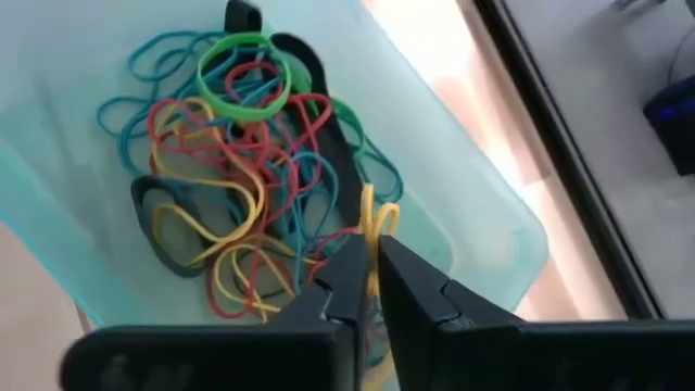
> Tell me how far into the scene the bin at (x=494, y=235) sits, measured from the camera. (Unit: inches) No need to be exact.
It's roughly 11 in from the lens.
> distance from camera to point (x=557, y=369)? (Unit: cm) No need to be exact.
The camera is 4 cm from point (x=557, y=369).
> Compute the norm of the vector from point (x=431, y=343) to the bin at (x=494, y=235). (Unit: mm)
Straight line: 230 mm.
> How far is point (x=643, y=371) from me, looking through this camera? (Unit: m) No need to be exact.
Roughly 0.04 m from the viewpoint.
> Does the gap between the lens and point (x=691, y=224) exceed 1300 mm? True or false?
true
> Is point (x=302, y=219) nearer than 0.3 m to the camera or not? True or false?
true
